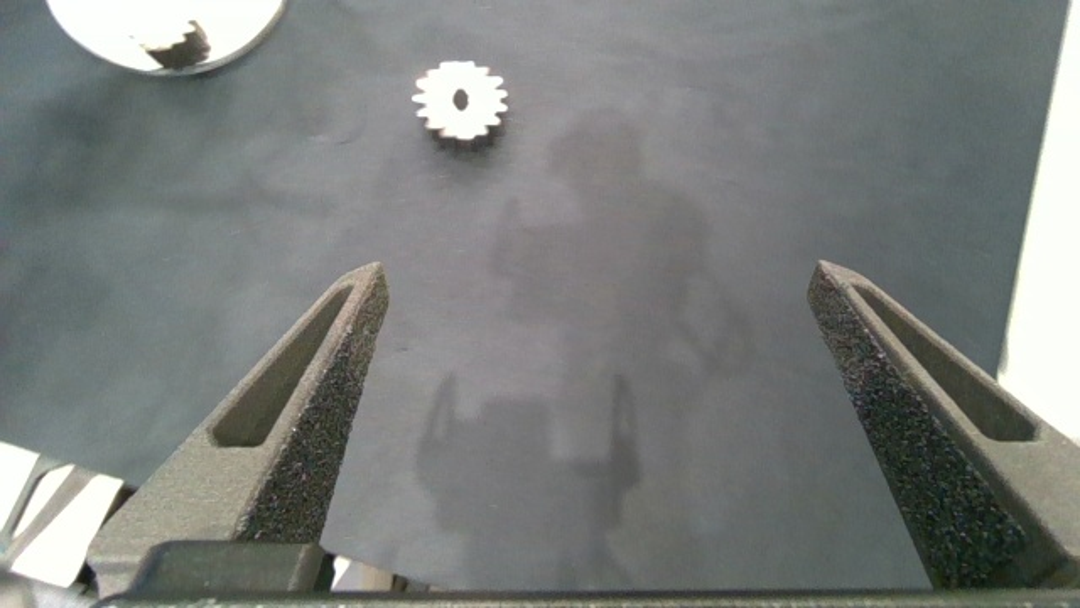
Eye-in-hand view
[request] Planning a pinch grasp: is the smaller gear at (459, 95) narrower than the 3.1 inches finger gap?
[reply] Yes.
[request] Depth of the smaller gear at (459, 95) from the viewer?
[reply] Approx. 329 millimetres.
